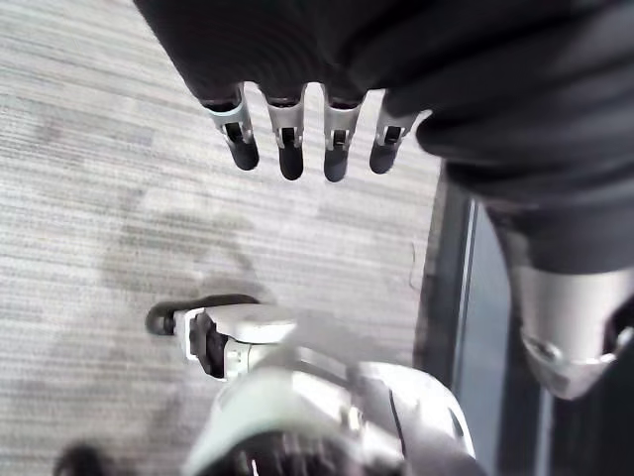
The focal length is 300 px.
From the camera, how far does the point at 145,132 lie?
20.20 inches

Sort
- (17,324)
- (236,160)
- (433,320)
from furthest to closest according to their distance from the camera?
(433,320)
(17,324)
(236,160)

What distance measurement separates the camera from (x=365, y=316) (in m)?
0.622

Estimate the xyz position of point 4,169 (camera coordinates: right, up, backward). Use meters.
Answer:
(-0.494, 0.120, -0.457)

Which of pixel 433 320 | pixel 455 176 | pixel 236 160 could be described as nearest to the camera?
pixel 455 176

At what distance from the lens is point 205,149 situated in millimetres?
541

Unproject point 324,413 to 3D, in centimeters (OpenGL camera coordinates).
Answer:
(-0.1, -9.7, -17.7)

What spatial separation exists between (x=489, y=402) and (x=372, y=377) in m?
0.465

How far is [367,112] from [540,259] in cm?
62.7

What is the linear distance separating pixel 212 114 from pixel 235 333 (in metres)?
0.229

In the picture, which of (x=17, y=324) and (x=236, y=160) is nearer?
(x=236, y=160)

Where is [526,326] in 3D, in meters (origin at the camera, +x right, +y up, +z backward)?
(0.064, -0.025, -0.097)

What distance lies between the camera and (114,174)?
50.0 cm

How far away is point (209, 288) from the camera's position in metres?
0.541

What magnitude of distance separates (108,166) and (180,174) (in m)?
0.109

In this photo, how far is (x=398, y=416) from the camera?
0.189 metres

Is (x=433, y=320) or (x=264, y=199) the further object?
(x=433, y=320)

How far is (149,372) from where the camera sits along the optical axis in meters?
0.511

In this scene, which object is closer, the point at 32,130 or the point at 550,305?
the point at 550,305

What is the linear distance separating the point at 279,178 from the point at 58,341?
1.472 ft

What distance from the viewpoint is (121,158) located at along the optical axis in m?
0.503

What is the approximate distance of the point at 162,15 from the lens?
6.4cm

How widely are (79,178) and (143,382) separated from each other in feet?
1.146
